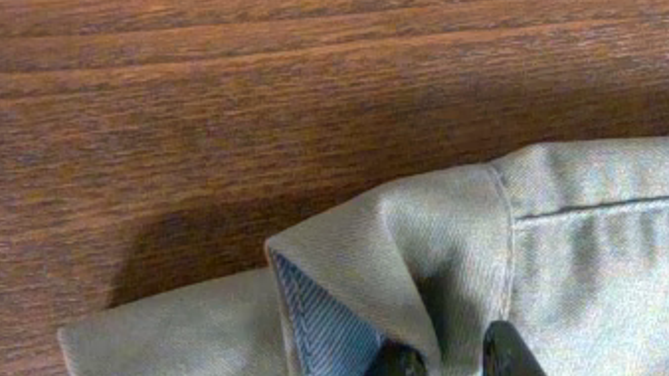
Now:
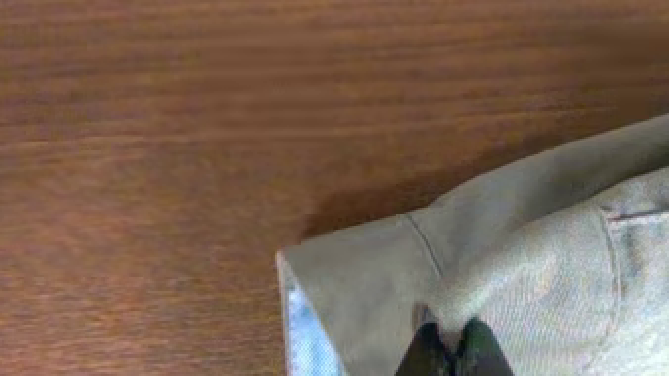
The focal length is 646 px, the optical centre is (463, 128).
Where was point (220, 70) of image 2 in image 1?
out of view
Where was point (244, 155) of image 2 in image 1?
out of view
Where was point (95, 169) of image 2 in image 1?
out of view
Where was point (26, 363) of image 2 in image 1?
out of view
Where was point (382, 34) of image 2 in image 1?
out of view
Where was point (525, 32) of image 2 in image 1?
out of view
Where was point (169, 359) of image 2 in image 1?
out of view
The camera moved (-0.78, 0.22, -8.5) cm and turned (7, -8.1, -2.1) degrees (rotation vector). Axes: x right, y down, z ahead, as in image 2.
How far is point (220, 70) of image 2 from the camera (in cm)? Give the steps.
Same point in image 1: out of view, so can't triangulate
Depth: about 21.1 cm
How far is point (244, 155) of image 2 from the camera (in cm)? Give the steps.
Same point in image 1: out of view, so can't triangulate
Depth: about 20.7 cm
